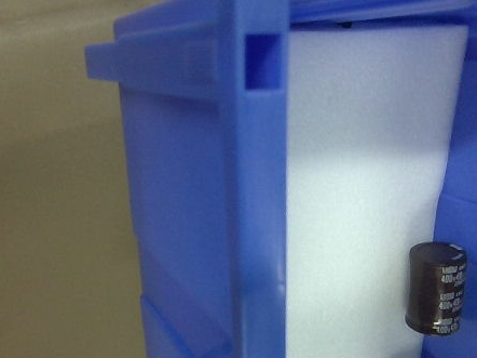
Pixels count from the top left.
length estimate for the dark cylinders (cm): 4.8
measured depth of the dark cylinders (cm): 25.2
